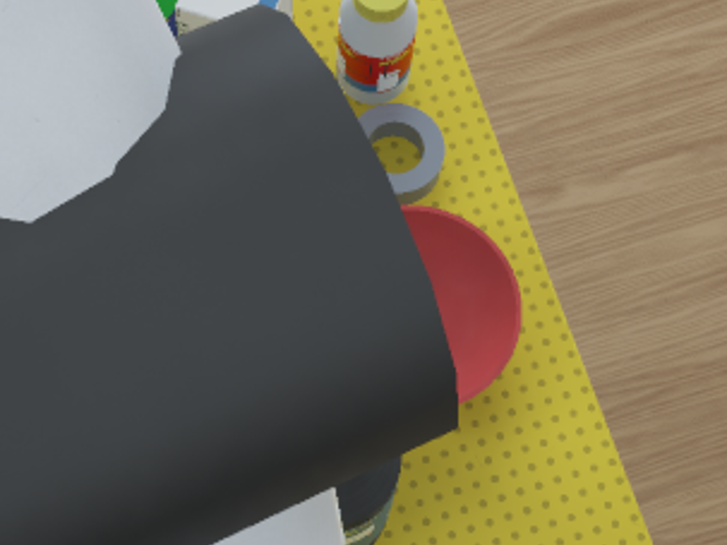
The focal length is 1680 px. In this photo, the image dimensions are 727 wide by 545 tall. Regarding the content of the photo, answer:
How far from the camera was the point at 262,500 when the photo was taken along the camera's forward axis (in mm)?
293

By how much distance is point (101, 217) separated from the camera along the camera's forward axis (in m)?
0.272

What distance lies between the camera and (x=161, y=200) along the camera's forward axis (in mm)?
274

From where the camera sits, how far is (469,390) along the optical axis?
0.877 metres

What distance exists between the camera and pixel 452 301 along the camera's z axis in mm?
918

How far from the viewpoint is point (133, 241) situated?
0.889 feet

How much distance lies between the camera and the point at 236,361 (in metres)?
0.273

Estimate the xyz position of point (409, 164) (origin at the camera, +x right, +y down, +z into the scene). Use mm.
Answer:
(26, -61, 950)

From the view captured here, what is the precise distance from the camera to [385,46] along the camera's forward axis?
0.899 meters

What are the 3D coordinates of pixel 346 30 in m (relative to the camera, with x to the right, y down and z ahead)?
(-0.009, -0.130, 0.901)

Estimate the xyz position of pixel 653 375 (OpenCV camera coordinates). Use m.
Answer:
(0.329, 0.117, 1.892)

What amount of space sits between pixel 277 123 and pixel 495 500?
62.8cm

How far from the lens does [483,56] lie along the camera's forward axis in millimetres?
2025

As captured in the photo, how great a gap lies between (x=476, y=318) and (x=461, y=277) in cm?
2.4
